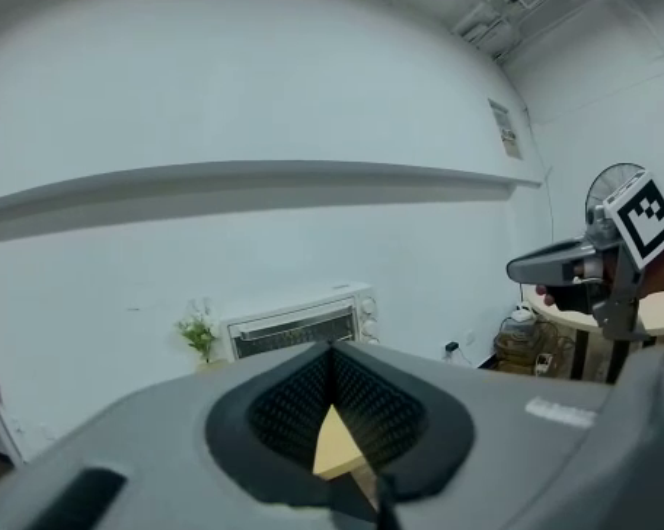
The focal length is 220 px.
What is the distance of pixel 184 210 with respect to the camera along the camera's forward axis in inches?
29.92

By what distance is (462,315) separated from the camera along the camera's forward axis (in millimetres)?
1355

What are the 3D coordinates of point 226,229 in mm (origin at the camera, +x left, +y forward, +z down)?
(428, 827, -139)

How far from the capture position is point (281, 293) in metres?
0.81

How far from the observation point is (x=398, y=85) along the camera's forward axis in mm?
964

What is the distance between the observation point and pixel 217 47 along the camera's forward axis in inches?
24.06

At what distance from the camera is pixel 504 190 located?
5.244 ft

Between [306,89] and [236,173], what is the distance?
1.588 feet

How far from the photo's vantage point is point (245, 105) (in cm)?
68.3

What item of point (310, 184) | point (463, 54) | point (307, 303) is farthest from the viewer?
point (463, 54)

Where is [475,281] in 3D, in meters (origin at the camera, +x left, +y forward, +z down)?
(-1.003, 1.404, 0.137)

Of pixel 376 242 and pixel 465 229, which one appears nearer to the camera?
pixel 376 242

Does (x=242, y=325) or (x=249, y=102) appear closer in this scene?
(x=242, y=325)

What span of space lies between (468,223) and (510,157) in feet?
2.67

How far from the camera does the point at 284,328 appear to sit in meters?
0.54

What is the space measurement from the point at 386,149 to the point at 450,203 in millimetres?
661

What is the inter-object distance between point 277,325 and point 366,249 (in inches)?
25.76

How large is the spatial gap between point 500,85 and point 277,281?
9.213 ft

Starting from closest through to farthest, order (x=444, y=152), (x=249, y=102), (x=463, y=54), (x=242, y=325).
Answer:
(x=242, y=325), (x=249, y=102), (x=444, y=152), (x=463, y=54)

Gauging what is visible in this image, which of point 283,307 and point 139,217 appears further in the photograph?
point 139,217

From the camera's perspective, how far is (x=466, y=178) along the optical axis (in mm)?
1293

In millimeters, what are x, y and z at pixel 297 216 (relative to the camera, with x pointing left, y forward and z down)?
(150, 936, -213)

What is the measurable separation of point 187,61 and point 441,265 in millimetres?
1671
